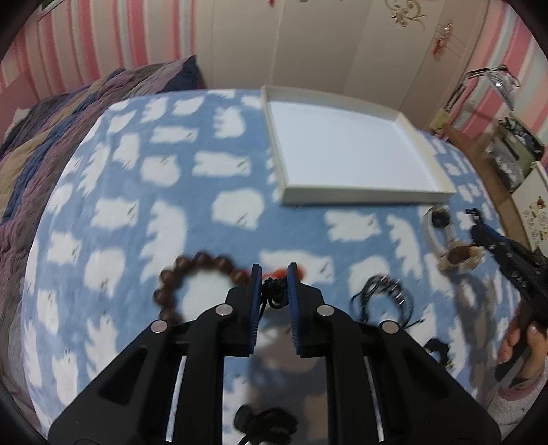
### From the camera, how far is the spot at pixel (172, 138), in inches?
10.7in

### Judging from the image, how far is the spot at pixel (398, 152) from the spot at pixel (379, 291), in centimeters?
28.2cm

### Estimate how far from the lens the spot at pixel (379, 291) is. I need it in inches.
8.0in

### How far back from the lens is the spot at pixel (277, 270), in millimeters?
201mm

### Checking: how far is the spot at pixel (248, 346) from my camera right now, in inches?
2.4in

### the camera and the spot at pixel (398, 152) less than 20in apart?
Yep

